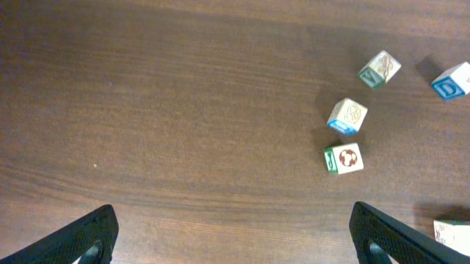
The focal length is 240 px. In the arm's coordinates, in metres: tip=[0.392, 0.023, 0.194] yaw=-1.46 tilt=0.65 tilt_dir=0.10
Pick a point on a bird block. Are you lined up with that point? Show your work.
Bird block: at (382, 66)
Going straight down, the gripper lands at: (232, 192)
Gap right in the picture ≈ 0.184 m
Gap up in the picture ≈ 0.154 m
Picture right, in the arm's axes = (cos(yaw), sin(yaw)) = (cos(-1.46), sin(-1.46)) = (0.111, -0.994)
Picture up, in the arm's axes = (-sin(yaw), cos(yaw)) = (0.994, 0.111)
Move = gap right × picture right + gap up × picture up = 0.184 × (0.111, -0.994) + 0.154 × (0.994, 0.111) = (0.173, -0.166) m
Target = tip + move = (0.392, 0.023) + (0.173, -0.166) = (0.565, -0.143) m
Length of the move = √(0.173² + (-0.166)²) = 0.240 m
Lined up (within 0.02 m)? 0.240 ≥ 0.02, so no
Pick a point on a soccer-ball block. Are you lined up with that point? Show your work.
Soccer-ball block: at (343, 158)
Going straight down, the gripper lands at: (232, 192)
Gap right in the picture ≈ 0.126 m
Gap up in the picture ≈ 0.040 m
Picture right, in the arm's axes = (cos(yaw), sin(yaw)) = (cos(-1.46), sin(-1.46)) = (0.111, -0.994)
Picture up, in the arm's axes = (-sin(yaw), cos(yaw)) = (0.994, 0.111)
Move = gap right × picture right + gap up × picture up = 0.126 × (0.111, -0.994) + 0.040 × (0.994, 0.111) = (0.054, -0.121) m
Target = tip + move = (0.392, 0.023) + (0.054, -0.121) = (0.446, -0.098) m
Length of the move = √(0.054² + (-0.121)²) = 0.133 m
Lined up (within 0.02 m)? 0.133 ≥ 0.02, so no
